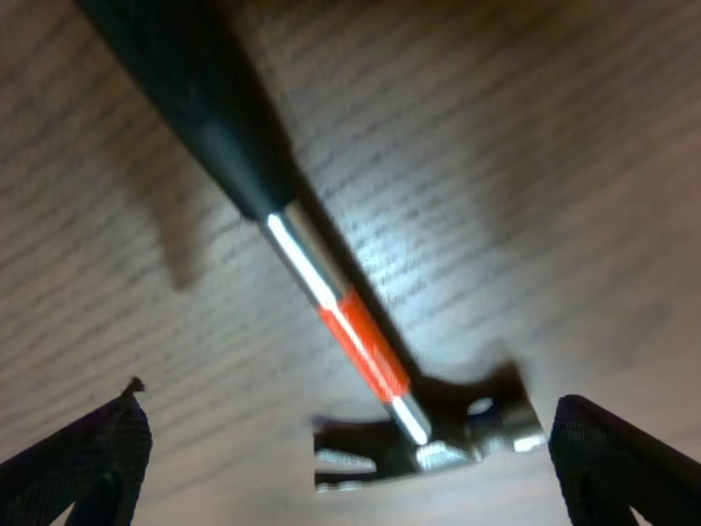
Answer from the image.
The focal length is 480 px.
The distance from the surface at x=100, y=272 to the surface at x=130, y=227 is 1.6 centimeters.
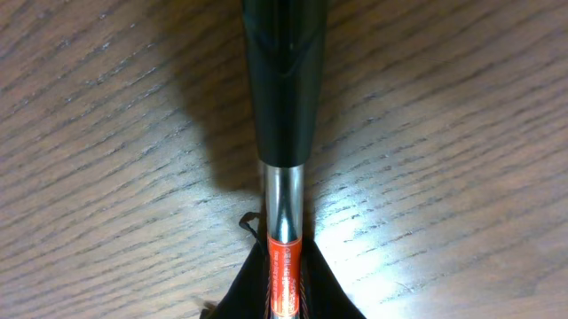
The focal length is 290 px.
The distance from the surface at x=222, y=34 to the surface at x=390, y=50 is 3.7 centimeters.
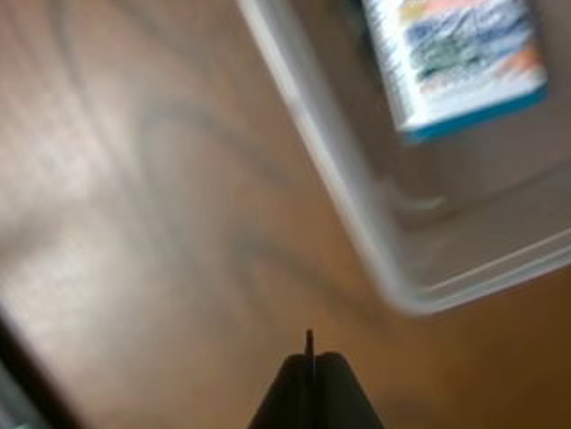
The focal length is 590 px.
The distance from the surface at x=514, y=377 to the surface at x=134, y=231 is 25.2 centimeters.
